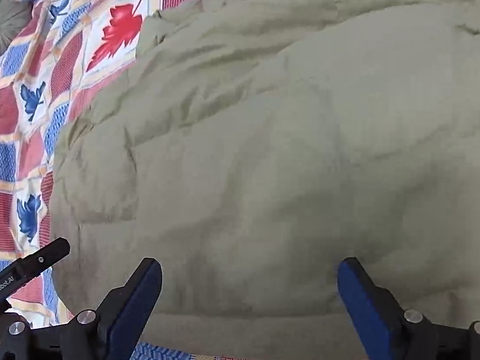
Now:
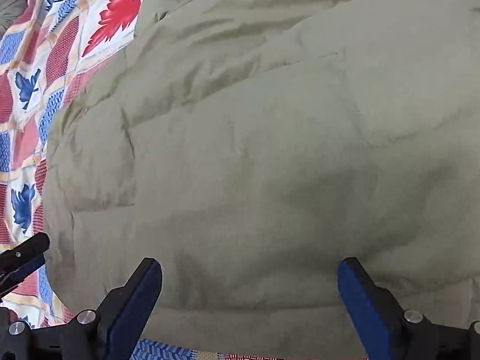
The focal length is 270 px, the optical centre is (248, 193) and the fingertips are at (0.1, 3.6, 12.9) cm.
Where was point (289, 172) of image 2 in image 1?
[277, 190]
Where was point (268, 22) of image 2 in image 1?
[260, 47]
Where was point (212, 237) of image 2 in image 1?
[207, 249]
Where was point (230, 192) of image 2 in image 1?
[223, 208]
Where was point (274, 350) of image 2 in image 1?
[268, 354]
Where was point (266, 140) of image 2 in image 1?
[256, 160]
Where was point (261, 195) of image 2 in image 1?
[251, 211]
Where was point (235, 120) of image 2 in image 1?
[228, 141]
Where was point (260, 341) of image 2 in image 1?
[254, 345]
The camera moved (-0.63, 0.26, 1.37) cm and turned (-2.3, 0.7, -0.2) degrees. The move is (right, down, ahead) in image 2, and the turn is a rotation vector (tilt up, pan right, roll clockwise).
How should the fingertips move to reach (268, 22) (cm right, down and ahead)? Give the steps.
Same point in image 1: (260, 47)
Lens distortion: too large to triangulate
Depth ≈ 13.9 cm
Right of the camera ≈ 1.2 cm
Down from the camera ≈ -10.3 cm
From the fingertips = (right, down, depth) - fingertips = (1.2, -10.3, 13.9) - (0.1, 3.6, 12.9) = (1.1, -13.9, 1.0) cm
Between the fingers? no
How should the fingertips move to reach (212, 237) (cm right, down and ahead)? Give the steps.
Same point in image 1: (207, 249)
Lens distortion: small
Corrected for the turn = (207, 249) rotated by (2.3, -0.7, 0.2) degrees = (204, 238)
Disparity in x = 204 - 212 = -8 px, too small to triangulate
Depth ≈ 13.6 cm
Right of the camera = (x - centre x) * depth / focal length = (212 - 248) * 13.6 / 270 = -1.8 cm
Down from the camera = (y - centre y) * depth / focal length = (237 - 193) * 13.6 / 270 = 2.2 cm
From the fingertips = (right, down, depth) - fingertips = (-1.8, 2.2, 13.6) - (0.1, 3.6, 12.9) = (-1.9, -1.4, 0.7) cm
Between the fingers? maybe
